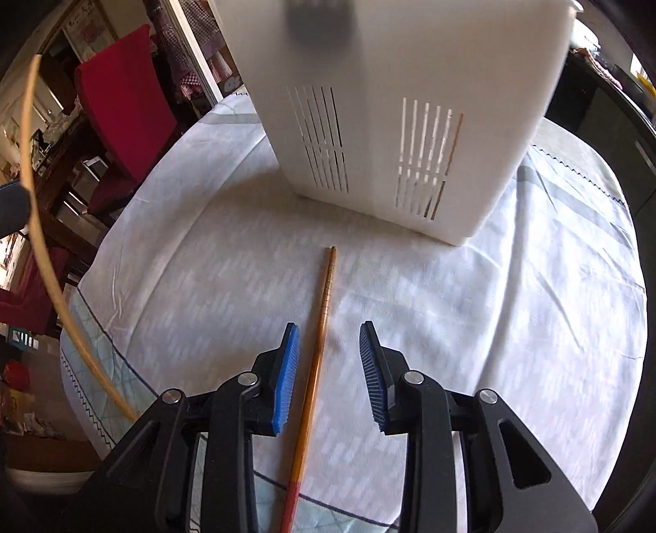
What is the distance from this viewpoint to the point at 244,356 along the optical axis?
0.144 meters

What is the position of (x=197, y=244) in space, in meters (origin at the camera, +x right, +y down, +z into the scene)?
(-0.105, -0.021, 0.186)

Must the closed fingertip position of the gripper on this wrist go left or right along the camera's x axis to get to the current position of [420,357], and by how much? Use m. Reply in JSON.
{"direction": "right", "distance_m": 0.052}

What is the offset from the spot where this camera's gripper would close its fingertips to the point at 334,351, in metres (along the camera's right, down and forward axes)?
(0.004, 0.009, 0.008)

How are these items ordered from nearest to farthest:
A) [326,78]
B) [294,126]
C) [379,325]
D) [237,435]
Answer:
1. [237,435]
2. [326,78]
3. [294,126]
4. [379,325]

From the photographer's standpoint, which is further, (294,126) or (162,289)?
(162,289)

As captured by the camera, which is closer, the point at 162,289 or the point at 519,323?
the point at 519,323

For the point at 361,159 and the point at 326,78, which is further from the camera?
the point at 361,159

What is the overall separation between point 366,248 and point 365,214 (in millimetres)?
27

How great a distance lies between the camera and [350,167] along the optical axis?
0.424 feet

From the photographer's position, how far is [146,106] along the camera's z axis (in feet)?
2.164

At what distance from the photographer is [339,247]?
0.535ft

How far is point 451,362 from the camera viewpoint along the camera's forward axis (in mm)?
123

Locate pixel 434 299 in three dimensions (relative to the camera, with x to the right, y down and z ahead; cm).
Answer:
(6.4, 1.7, 13.9)

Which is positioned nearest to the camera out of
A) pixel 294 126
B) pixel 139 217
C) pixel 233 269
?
pixel 294 126

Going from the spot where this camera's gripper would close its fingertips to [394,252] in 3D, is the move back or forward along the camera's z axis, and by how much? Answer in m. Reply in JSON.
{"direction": "forward", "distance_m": 0.026}

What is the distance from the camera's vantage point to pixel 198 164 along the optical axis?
0.231 metres

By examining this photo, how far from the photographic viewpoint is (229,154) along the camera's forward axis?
0.744 feet

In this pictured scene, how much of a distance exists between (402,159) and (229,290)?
13.4cm

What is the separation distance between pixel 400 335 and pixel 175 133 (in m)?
1.301

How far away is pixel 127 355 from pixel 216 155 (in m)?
0.215

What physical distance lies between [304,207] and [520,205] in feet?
0.568

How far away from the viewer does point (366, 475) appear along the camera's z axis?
105 mm

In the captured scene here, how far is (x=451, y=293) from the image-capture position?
139 mm

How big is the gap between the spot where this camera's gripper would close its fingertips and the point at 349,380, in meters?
0.027

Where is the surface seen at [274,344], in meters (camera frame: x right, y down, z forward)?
(-0.031, 0.044, 0.145)

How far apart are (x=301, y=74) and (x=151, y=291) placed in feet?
0.637
